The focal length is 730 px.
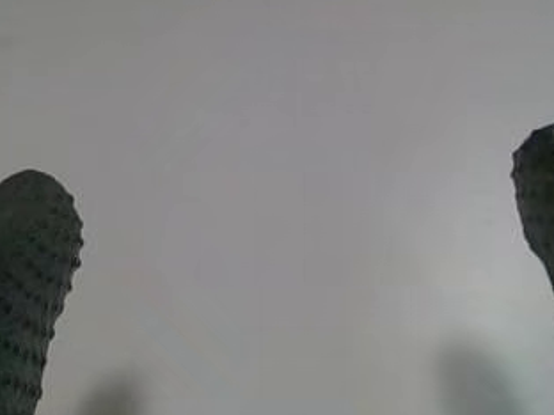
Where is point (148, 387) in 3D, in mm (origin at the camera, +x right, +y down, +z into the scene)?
(-33, 45, 186)

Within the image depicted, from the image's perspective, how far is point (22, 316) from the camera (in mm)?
76

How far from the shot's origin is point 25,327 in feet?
0.250

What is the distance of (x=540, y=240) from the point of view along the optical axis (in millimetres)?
92

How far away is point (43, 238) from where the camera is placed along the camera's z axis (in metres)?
0.080

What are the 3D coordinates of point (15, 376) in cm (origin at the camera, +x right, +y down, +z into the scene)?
(-2.7, 1.7, 7.4)

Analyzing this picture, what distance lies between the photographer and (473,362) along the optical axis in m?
0.184

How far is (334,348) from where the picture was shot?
0.191m

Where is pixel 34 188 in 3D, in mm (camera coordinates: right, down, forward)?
(-28, -2, 83)

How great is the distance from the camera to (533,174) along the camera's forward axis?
0.304ft

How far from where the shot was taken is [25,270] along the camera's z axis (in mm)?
77

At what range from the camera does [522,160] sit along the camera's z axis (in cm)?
9.7
